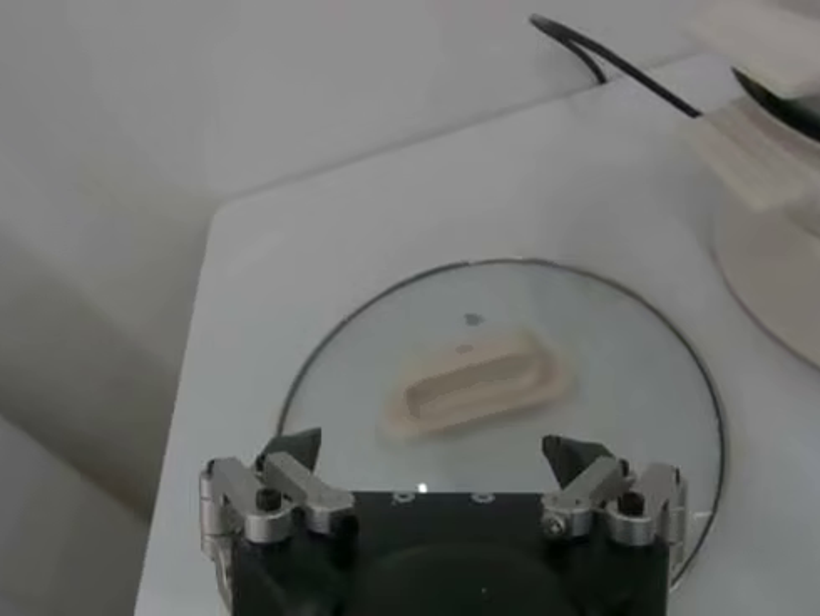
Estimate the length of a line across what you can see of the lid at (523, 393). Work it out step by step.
Physical size: about 27.2 cm
Endpoints: (322, 342), (722, 445)
Apparent size = sqrt((722 - 322)^2 + (445 - 342)^2) = 413 px
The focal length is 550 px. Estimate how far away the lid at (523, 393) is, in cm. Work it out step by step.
Distance from the camera = focal length * physical size / apparent size = 550 * 27.2 / 413 = 36.2 cm
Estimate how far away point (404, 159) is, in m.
0.571
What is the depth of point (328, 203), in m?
0.554
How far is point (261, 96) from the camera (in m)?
0.529
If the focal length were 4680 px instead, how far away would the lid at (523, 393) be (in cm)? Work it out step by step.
Distance from the camera = focal length * physical size / apparent size = 4680 * 27.2 / 413 = 308.2 cm
